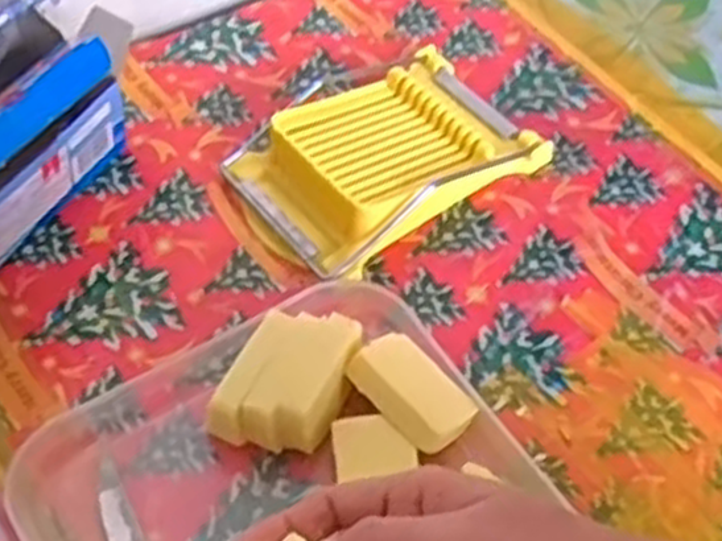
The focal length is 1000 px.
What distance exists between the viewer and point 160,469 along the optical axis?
0.541m

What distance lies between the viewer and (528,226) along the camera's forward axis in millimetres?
642

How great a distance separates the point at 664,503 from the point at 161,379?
0.940 ft

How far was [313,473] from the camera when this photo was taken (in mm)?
541

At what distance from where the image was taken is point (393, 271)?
0.623 metres

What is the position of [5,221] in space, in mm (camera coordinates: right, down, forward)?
(-207, -29, 588)

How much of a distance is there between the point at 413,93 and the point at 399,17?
10.0 cm

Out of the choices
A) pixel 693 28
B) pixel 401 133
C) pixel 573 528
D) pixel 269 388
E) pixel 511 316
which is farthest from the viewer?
pixel 693 28

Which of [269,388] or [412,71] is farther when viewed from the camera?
[412,71]

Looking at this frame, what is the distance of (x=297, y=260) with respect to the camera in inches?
24.33

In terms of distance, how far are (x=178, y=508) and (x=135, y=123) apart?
0.935 feet

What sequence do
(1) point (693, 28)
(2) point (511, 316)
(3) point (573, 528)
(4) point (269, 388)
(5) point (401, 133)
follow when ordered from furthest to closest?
(1) point (693, 28), (5) point (401, 133), (2) point (511, 316), (4) point (269, 388), (3) point (573, 528)

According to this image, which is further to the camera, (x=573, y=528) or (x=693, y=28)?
(x=693, y=28)

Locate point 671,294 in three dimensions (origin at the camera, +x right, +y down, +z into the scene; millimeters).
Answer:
(192, 15, 614)

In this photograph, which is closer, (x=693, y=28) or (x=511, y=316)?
(x=511, y=316)

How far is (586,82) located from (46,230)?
38.6 cm

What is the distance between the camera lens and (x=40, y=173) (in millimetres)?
602

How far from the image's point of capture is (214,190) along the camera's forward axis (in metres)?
0.656

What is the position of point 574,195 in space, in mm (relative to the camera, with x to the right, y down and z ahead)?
(141, -49, 658)

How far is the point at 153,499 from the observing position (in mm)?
530

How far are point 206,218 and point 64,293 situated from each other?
10.0cm

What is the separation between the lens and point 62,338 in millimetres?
587

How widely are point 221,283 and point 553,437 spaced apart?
0.716 ft
